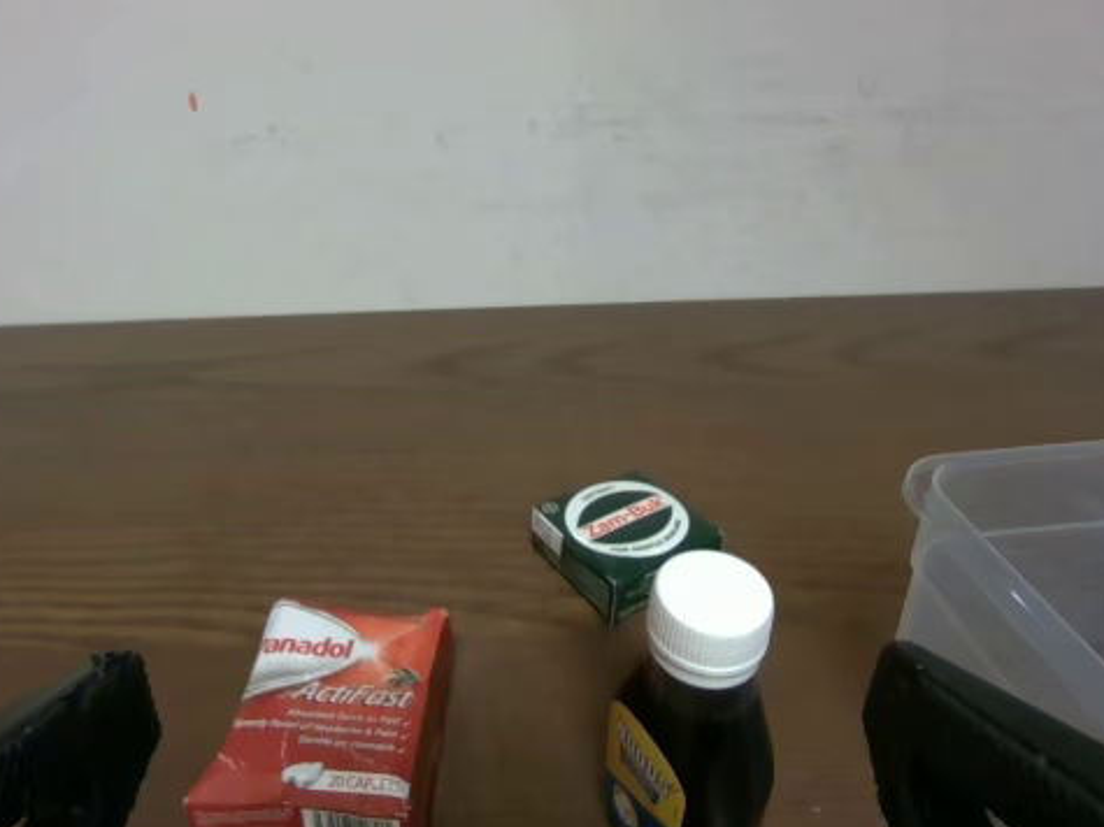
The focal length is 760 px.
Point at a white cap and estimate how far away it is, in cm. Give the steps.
Position in the image: (710, 614)
Opposite edges: (711, 551), (711, 688)
Apparent size = 688 - 551 = 137 px
Real size ~ 3.4 cm
Depth = focal length * real size / apparent size = 760 * 3.4 / 137 = 18.9 cm
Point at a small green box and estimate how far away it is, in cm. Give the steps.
Position in the image: (612, 530)
Opposite edges: (565, 575), (670, 494)
Apparent size = sqrt((670 - 565)**2 + (575 - 494)**2) = 133 px
Real size ~ 6.4 cm
Depth = focal length * real size / apparent size = 760 * 6.4 / 133 = 36.6 cm
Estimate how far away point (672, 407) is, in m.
0.480
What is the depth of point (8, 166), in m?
0.584
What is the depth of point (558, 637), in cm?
32.4
